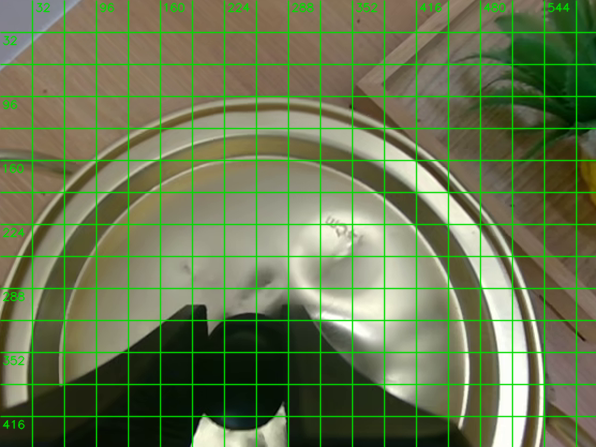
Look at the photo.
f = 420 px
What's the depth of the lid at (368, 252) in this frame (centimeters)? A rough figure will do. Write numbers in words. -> fourteen centimetres
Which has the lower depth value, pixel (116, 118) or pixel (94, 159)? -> pixel (94, 159)
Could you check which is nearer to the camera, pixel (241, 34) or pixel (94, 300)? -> pixel (94, 300)
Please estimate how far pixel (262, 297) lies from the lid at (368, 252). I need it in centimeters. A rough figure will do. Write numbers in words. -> four centimetres
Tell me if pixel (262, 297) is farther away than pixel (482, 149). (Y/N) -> N
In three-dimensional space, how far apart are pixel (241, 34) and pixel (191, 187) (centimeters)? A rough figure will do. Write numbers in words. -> twelve centimetres
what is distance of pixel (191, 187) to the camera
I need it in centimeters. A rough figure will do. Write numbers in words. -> fourteen centimetres
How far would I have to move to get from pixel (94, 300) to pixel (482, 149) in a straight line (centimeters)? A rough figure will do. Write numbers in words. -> eighteen centimetres
